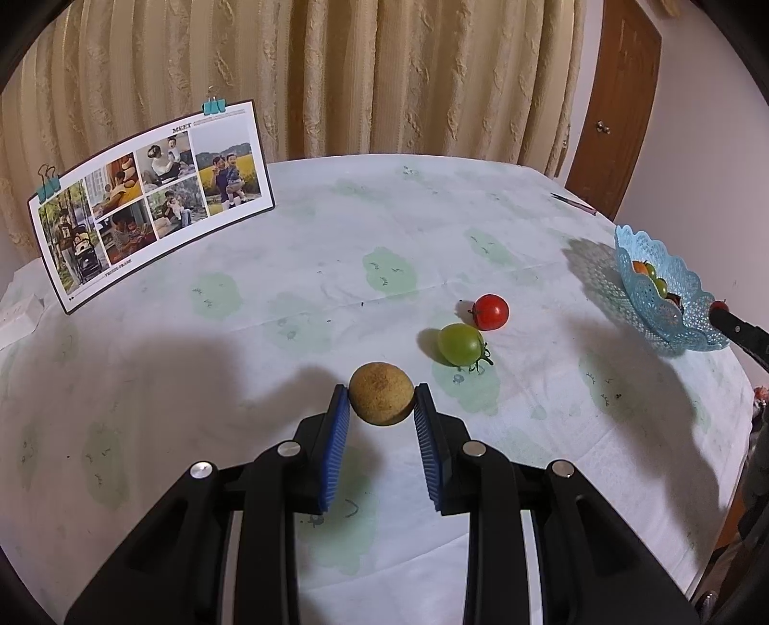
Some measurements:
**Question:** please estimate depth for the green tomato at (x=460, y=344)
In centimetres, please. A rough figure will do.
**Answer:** 18 cm

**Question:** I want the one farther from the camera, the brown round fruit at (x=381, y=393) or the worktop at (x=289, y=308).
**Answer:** the worktop

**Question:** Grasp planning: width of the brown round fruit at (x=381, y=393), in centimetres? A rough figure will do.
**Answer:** 3 cm

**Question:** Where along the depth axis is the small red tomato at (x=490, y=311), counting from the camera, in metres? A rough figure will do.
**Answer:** 0.20 m

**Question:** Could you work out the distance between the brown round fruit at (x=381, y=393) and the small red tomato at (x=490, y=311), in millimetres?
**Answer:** 127 mm

